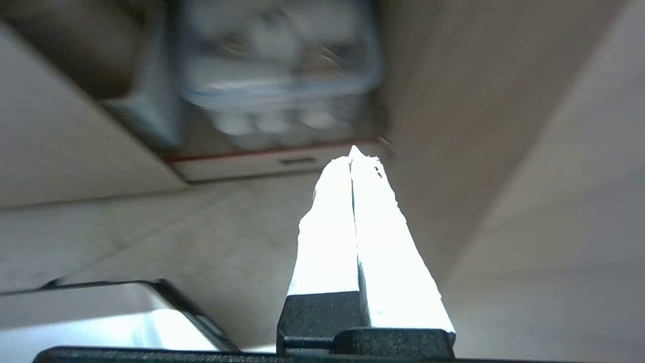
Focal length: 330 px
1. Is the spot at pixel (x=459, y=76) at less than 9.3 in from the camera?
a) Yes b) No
b)
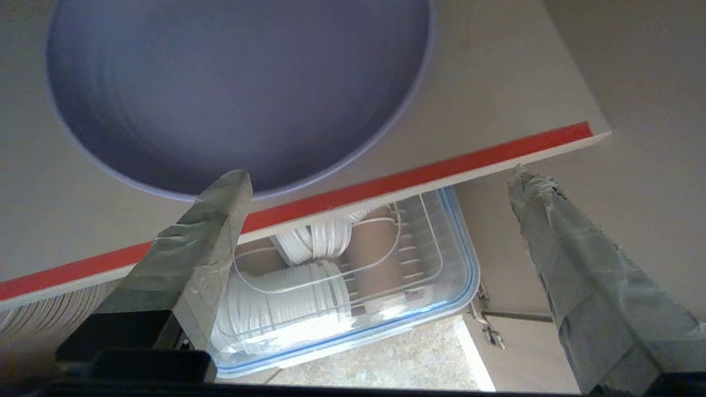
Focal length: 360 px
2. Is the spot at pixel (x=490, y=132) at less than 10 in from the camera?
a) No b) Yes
b)
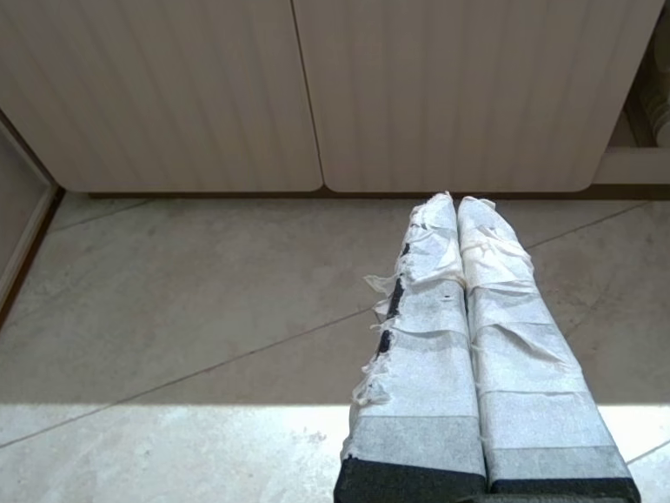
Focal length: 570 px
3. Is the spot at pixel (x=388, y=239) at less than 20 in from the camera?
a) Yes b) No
b)
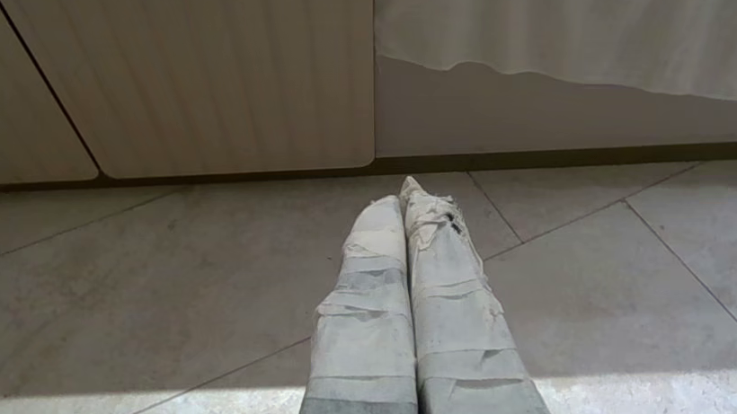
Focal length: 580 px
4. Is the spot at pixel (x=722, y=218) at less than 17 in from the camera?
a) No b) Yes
a)
